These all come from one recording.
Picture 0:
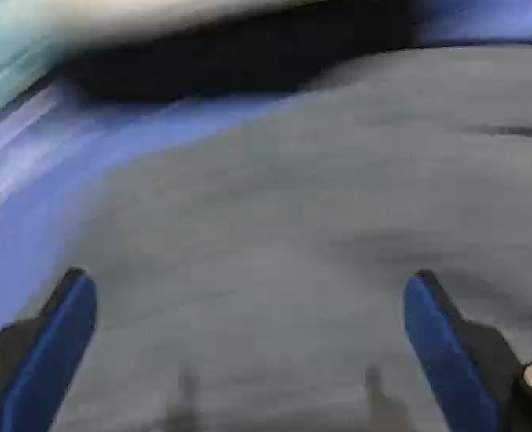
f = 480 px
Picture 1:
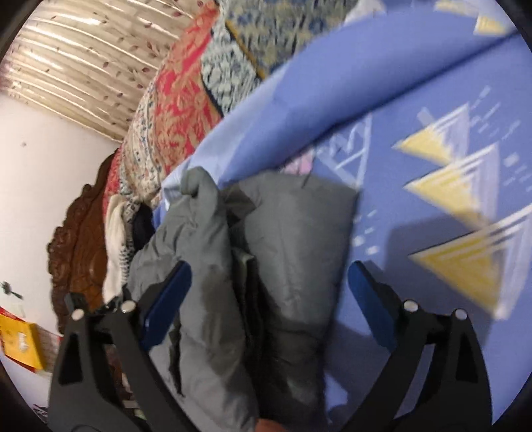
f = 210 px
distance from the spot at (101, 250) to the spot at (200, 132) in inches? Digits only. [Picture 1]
45.2
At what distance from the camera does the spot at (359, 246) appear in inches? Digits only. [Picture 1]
5.2
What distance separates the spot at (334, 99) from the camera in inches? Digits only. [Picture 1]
6.1
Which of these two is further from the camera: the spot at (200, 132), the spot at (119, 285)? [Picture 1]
spot at (119, 285)
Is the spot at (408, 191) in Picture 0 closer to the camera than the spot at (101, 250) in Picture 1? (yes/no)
Yes
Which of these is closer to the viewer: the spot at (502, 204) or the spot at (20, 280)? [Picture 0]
spot at (502, 204)
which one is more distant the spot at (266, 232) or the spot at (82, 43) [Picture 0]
spot at (82, 43)
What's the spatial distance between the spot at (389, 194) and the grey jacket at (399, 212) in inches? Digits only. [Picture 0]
0.6
